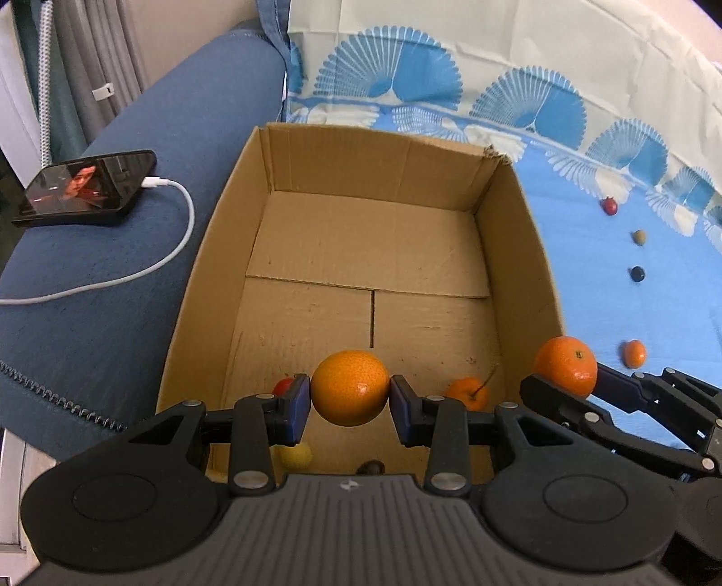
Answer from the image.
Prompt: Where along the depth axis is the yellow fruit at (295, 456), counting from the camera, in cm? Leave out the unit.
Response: 24

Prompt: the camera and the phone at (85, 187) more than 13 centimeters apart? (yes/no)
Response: Yes.

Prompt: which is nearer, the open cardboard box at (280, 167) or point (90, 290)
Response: point (90, 290)

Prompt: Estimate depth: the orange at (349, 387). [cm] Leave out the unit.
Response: 13

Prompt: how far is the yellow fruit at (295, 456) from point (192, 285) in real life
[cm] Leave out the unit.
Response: 15

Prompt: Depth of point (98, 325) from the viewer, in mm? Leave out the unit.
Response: 181

